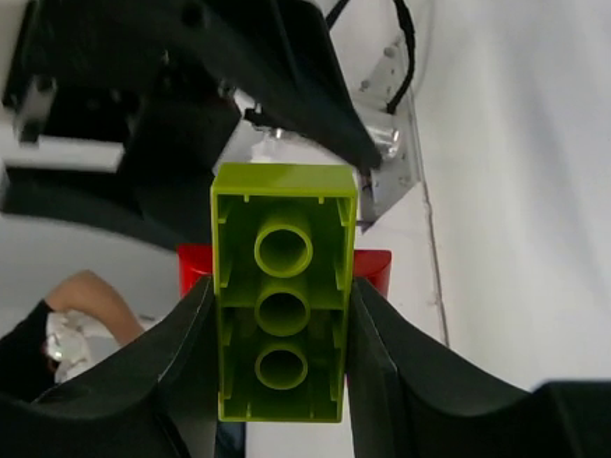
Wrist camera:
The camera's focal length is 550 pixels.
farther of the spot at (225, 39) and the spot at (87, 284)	the spot at (87, 284)
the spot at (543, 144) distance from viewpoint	40 centimetres
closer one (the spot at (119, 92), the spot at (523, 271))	the spot at (119, 92)
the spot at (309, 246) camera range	12 centimetres
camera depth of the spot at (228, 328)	14 centimetres
